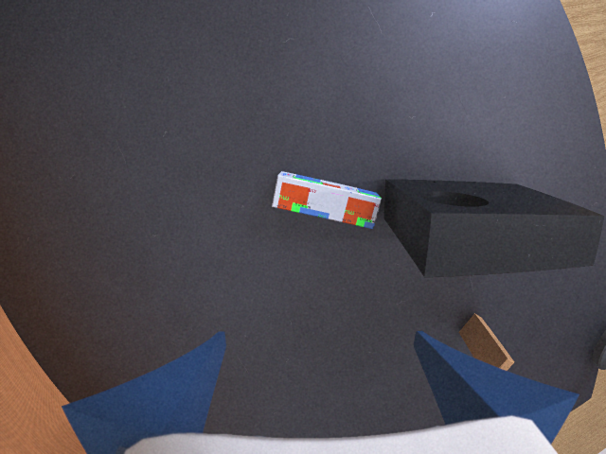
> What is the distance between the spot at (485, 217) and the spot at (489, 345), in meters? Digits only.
0.171
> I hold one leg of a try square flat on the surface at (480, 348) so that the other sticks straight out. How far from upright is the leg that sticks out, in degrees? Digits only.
90
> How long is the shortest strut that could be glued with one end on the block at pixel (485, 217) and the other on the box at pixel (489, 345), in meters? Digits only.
0.101
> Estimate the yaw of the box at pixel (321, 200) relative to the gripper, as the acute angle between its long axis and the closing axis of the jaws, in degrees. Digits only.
11
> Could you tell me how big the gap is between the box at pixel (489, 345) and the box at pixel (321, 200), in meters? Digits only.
0.157
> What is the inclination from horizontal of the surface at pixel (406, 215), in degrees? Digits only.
90
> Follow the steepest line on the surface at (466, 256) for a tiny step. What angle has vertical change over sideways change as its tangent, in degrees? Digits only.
0
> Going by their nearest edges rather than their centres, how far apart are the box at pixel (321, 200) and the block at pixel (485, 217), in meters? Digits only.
0.008
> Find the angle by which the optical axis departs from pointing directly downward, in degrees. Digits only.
17
